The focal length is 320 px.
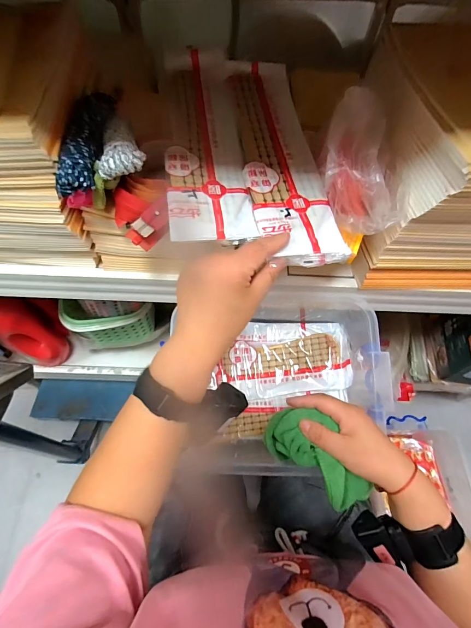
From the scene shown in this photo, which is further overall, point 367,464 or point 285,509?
point 285,509

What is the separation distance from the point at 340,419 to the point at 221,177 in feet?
1.015

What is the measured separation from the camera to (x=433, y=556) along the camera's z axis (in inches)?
12.24

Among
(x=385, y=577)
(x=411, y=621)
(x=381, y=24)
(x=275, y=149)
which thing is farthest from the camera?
(x=381, y=24)

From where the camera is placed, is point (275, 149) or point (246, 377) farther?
point (246, 377)

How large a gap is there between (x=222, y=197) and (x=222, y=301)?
5.35 inches

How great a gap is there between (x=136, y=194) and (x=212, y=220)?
0.099m

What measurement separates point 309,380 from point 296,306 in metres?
0.137

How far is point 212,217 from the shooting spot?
330 mm

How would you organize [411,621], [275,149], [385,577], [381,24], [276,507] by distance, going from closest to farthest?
[411,621] → [385,577] → [275,149] → [276,507] → [381,24]

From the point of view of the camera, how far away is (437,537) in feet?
1.027

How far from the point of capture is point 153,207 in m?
0.349

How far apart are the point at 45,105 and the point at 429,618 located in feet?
1.810

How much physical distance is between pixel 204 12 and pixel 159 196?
516 mm

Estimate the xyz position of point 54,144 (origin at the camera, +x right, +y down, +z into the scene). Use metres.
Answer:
(-0.183, -0.171, 0.320)

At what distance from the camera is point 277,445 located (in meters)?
0.418

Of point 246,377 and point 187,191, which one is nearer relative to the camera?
point 187,191

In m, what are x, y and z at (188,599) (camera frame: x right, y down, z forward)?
(-0.032, 0.194, 0.215)

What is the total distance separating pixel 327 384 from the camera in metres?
0.536

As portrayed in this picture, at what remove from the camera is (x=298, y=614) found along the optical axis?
0.753ft

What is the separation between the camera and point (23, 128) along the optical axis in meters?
0.296

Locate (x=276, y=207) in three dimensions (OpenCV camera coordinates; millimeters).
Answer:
(45, -116, 345)

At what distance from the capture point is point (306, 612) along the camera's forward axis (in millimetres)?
232
